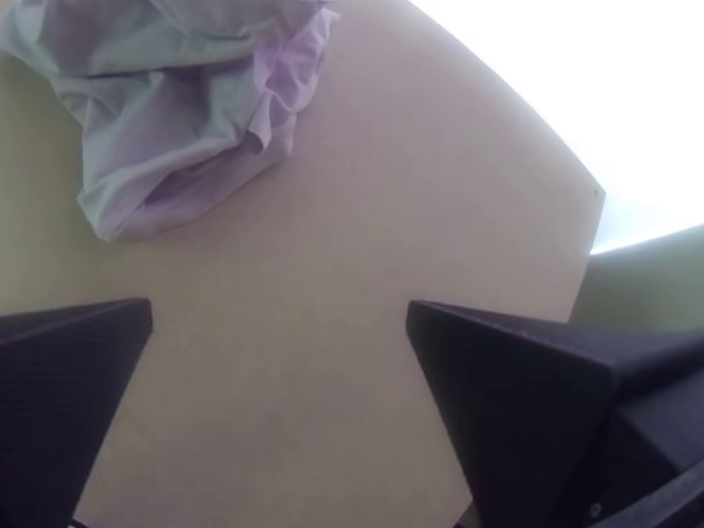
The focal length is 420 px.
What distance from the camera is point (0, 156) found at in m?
0.254

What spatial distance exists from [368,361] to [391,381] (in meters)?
0.029

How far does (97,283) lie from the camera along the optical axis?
0.915 feet

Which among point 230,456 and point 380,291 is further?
point 380,291

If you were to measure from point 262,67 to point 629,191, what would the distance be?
29.22 inches

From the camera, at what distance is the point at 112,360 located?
80 mm

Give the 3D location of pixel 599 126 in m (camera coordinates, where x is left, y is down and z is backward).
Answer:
(-0.457, -0.222, -0.621)

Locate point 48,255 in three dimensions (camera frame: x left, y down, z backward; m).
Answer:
(0.238, 0.001, -0.266)

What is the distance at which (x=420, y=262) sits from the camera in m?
0.377

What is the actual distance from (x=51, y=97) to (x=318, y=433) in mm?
377

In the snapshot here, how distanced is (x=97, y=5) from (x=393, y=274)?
36.2 centimetres

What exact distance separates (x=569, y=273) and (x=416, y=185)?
0.227 meters

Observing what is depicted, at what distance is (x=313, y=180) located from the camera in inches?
13.86

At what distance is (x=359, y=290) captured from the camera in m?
0.353

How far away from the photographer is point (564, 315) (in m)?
0.435

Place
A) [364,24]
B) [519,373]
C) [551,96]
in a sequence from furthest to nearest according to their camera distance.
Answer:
[551,96] > [364,24] > [519,373]

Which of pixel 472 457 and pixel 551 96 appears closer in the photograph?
pixel 472 457

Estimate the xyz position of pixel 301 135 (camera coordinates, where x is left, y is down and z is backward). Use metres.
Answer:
(0.044, -0.113, -0.354)

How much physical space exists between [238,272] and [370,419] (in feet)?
0.553

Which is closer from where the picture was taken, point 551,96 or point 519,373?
point 519,373

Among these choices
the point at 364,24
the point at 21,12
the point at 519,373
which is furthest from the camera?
the point at 364,24

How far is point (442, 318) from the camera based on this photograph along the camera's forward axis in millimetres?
92

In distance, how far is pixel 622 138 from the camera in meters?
0.606
